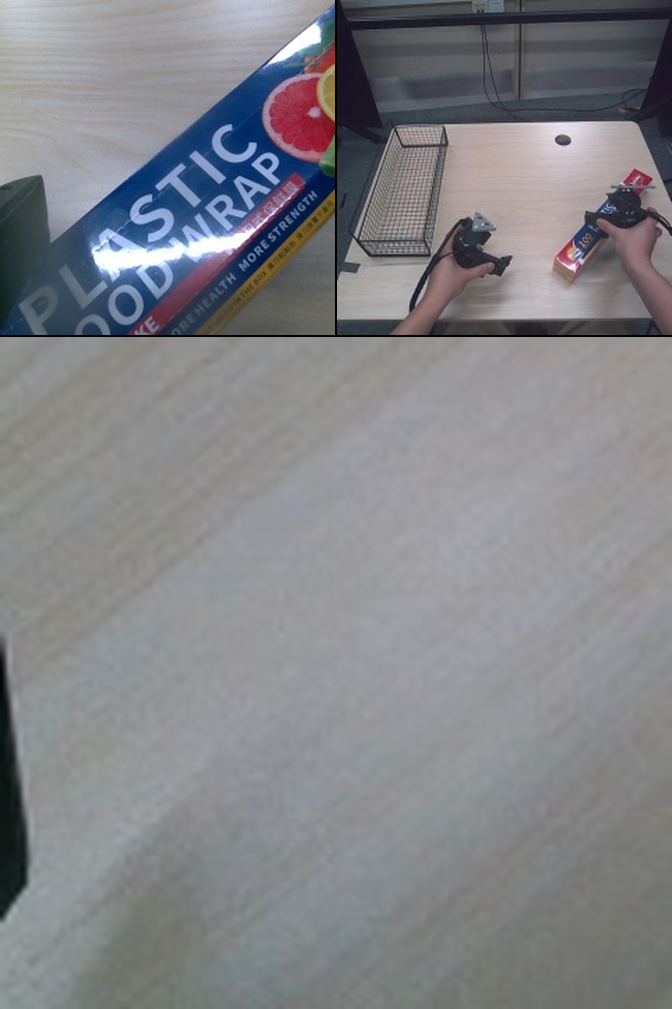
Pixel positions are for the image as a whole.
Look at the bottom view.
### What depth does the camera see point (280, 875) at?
~0.129 meters

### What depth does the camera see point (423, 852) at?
~0.130 meters

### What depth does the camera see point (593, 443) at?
~0.145 meters

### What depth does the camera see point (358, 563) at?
~0.141 meters

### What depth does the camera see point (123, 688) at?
~0.137 meters

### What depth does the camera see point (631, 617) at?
~0.137 meters

